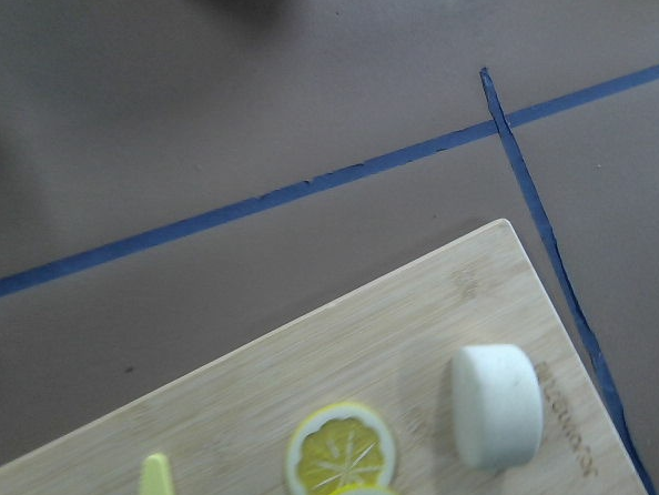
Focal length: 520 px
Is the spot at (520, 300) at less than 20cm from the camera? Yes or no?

no

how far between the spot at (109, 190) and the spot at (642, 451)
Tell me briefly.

36.1cm

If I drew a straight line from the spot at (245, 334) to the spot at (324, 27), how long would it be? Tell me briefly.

Roughly 20.1cm.

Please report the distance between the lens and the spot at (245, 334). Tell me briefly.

29.8cm from the camera.

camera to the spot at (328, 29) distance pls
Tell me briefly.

Looks like 33.4cm.

